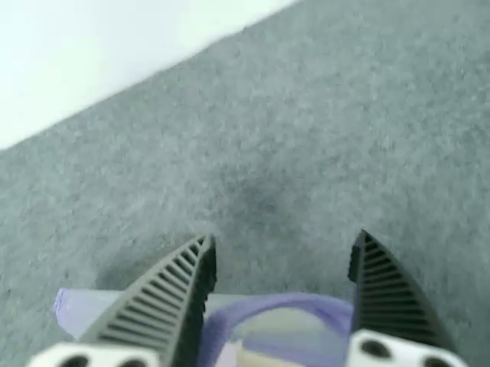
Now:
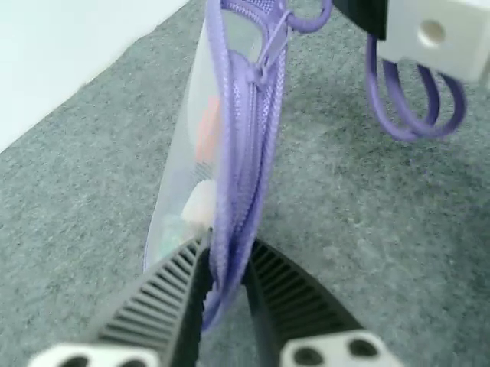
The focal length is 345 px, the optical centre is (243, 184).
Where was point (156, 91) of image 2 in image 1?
[230, 107]
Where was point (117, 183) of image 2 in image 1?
[176, 197]
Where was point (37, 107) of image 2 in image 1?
[112, 83]
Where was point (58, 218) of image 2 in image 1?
[115, 213]
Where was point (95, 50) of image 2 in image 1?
[180, 40]
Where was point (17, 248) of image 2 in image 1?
[72, 231]
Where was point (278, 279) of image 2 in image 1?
on the gripper
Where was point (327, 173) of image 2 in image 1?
hidden
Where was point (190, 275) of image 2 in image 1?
on the gripper
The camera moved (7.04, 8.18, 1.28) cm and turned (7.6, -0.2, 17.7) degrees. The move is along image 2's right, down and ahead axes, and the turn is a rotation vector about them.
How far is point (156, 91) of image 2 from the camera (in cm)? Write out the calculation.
In image 1: (230, 107)
Lens distortion: small
Corrected for the turn = (230, 107) rotated by (-7.6, 0.2, -17.7) degrees = (216, 160)
Parallax in y = 160 − 91 = 69 px
Pixels from centre = 160 − 184 = -24 px
Depth = (focal length × move down − pixels from centre × move ahead) ÷ parallax = (345 × 8.18 − (-24) × 1.28) ÷ 69 = (2822.1 − (-30.72)) ÷ 69 = 2852.82 ÷ 69 = 41.3 cm
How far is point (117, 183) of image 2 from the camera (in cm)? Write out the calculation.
In image 1: (176, 197)
Lens distortion: small
Corrected for the turn = (176, 197) rotated by (-7.6, 0.2, -17.7) degrees = (190, 263)
Parallax in y = 263 − 183 = 80 px
Pixels from centre = 263 − 184 = 79 px
Depth = (focal length × move down − pixels from centre × move ahead) ÷ parallax = (345 × 8.18 − 79 × 1.28) ÷ 80 = (2822.1 − 101.12) ÷ 80 = 2720.98 ÷ 80 = 34.0 cm
